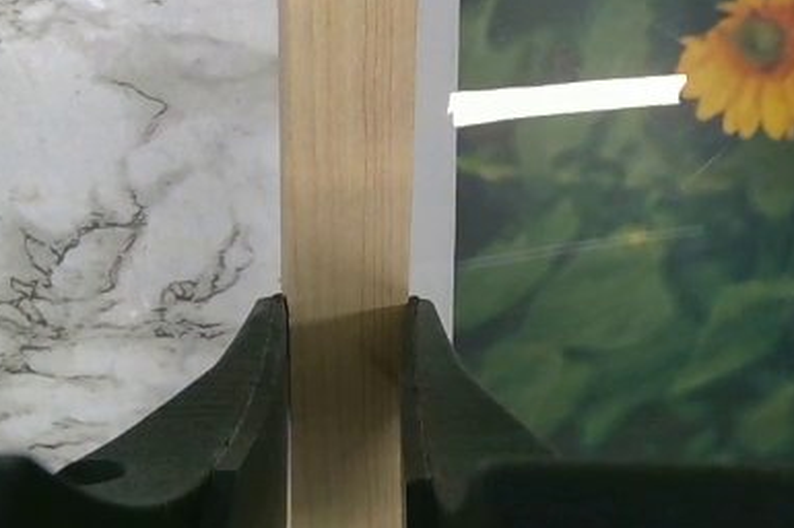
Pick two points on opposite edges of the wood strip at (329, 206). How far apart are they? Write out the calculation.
Physical size: about 2.0 cm
Edges: (283, 206), (409, 206)
Size in pixels = 409 - 283 = 126 px
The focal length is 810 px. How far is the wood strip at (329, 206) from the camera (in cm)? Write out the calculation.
Distance from the camera = focal length * physical size / size in pixels = 810 * 2.0 / 126 = 12.9 cm
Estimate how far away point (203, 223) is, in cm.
20.4
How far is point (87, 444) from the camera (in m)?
0.213
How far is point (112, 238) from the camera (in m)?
0.202
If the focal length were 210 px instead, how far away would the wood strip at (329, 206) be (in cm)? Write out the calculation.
Distance from the camera = focal length * physical size / size in pixels = 210 * 2.0 / 126 = 3.3 cm
